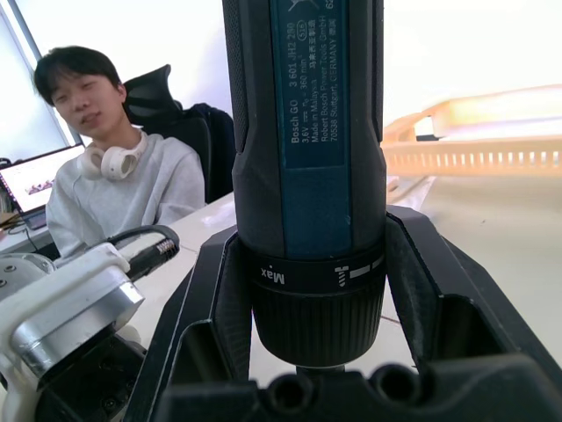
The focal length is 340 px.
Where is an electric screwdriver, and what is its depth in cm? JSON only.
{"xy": [305, 57], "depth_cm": 6.5}
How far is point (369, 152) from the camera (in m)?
0.072
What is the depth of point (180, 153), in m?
0.905
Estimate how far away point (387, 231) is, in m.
0.082
